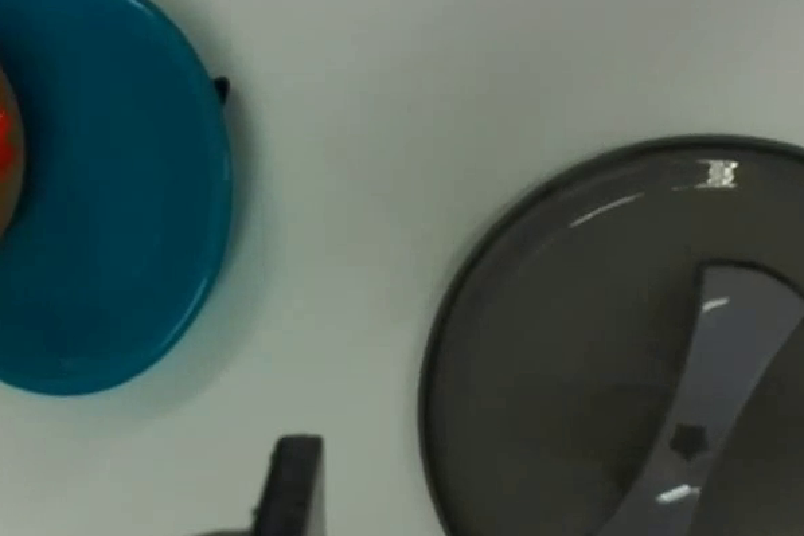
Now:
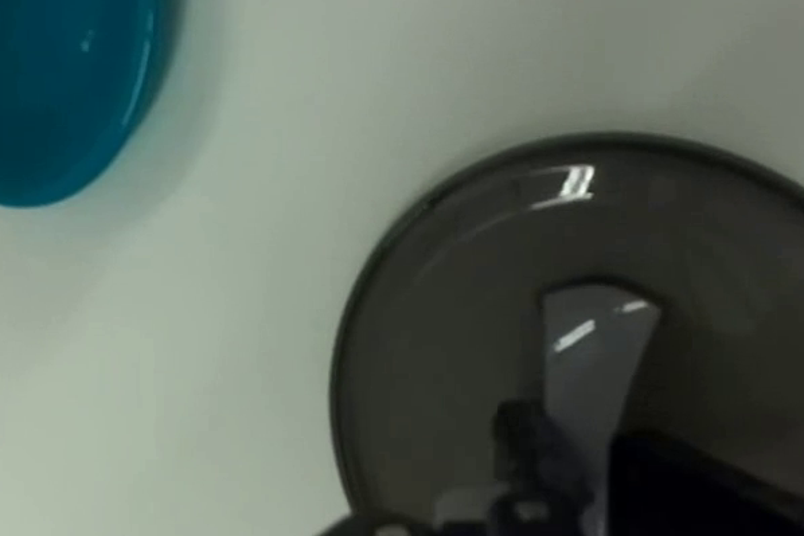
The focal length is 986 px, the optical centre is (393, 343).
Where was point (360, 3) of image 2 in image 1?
[395, 272]
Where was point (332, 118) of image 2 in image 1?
[354, 359]
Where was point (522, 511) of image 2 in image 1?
on the gripper
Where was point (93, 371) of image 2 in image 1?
out of view
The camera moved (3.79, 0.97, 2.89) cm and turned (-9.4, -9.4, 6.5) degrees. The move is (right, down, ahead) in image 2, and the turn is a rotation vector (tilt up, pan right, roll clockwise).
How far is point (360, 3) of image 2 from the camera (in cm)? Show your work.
In image 1: (395, 272)
Lens distortion: small
With the camera's turn undone = (395, 272) rotated by (9.4, 9.4, -6.5) degrees = (543, 95)
Parallax in x = 543 - 360 = 183 px
Pixels from centre = 543 - 393 = 150 px
Depth = (focal length * move right - pixels from centre * move ahead) / parallax = (986 * 3.79 - 150 * 2.89) / 183 = (3736.94 - 433.5) / 183 = 3303.44 / 183 = 18.1 cm
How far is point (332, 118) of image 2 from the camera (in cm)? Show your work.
In image 1: (354, 359)
Lens distortion: small
With the camera's turn undone = (354, 359) rotated by (9.4, 9.4, -6.5) degrees = (510, 191)
Parallax in x = 510 - 332 = 178 px
Pixels from centre = 510 - 393 = 117 px
Depth = (focal length * move right - pixels from centre * move ahead) / parallax = (986 * 3.79 - 117 * 2.89) / 178 = (3736.94 - 338.13) / 178 = 3398.81 / 178 = 19.1 cm
